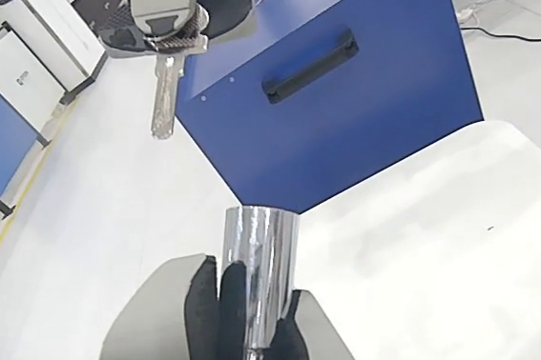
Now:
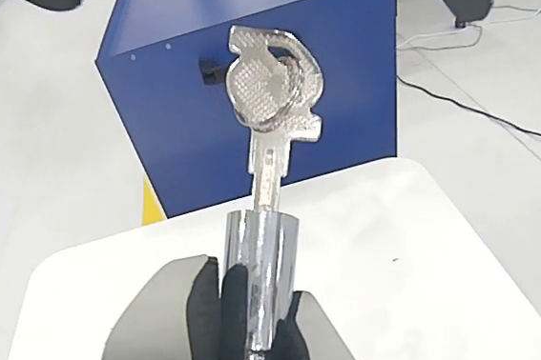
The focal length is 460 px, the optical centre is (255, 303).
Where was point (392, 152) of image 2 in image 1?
[478, 117]
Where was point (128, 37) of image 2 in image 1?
[198, 81]
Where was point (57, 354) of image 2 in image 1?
out of view
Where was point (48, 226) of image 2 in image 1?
hidden
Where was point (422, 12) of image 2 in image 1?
out of view
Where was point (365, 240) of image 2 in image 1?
[456, 215]
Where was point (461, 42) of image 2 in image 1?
out of view
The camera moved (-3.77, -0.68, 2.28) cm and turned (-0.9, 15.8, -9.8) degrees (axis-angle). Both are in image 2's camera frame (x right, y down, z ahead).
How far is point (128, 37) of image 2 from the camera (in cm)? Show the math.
Same point in image 1: (198, 81)
Lens distortion: too large to triangulate
Depth ≈ 64.5 cm
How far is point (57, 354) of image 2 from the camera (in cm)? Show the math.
Same point in image 1: out of view, so can't triangulate
Depth ≈ 56.1 cm
